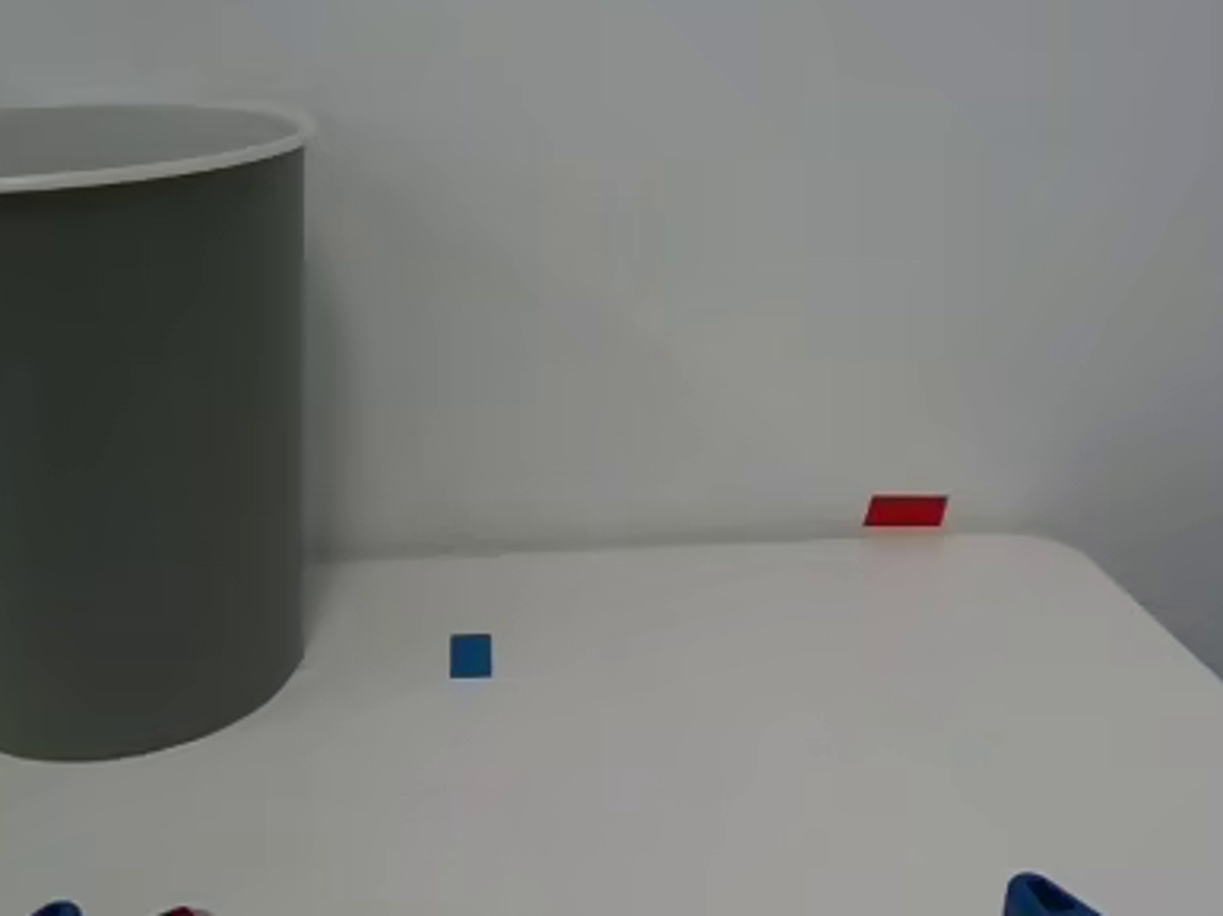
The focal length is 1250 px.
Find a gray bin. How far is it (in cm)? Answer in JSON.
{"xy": [68, 407], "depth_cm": 41.8}
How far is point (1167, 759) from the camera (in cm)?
50.0
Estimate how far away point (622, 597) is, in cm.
62.1
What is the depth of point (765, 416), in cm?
65.1
